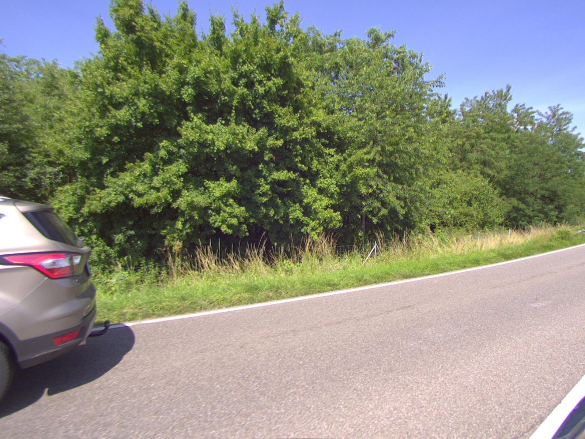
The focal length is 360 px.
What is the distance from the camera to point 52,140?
34.5 feet

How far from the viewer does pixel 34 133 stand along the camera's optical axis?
38.9 feet

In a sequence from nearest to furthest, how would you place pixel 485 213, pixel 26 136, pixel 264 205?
pixel 264 205 < pixel 26 136 < pixel 485 213

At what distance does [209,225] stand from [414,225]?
17.5 m

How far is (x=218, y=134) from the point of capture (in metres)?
10.1

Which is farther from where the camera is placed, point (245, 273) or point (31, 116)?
point (31, 116)

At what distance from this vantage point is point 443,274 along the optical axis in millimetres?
9112

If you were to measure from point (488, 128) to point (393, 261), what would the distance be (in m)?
37.7

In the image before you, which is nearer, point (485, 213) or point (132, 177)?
point (132, 177)

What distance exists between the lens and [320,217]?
1185 cm

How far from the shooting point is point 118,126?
33.6ft

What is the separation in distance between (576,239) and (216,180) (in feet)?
58.5

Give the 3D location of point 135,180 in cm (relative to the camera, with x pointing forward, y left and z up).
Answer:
(965, 412, 99)

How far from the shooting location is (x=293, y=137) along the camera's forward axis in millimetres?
10106

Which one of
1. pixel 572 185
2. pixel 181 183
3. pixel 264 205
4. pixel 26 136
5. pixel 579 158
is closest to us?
pixel 181 183

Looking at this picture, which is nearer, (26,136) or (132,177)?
(132,177)

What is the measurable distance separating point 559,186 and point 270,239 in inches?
1423

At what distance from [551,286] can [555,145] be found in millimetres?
36724

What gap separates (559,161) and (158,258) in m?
38.1

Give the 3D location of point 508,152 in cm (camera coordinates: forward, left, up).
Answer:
(3819, -2318, 699)

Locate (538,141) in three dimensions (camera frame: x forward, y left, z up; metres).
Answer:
(35.51, -24.64, 7.47)

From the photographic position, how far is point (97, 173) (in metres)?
10.6

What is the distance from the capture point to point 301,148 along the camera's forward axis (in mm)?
11601
